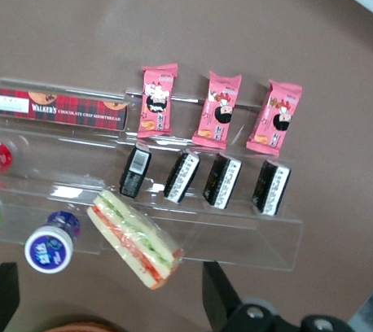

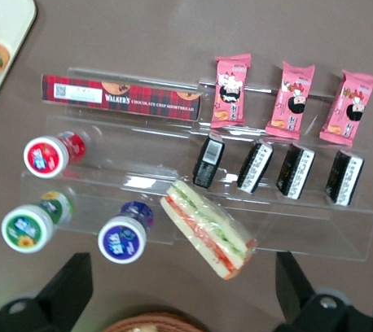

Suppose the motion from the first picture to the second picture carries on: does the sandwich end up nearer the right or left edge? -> Right.
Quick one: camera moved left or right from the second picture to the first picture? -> Right.
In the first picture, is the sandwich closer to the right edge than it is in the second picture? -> No.
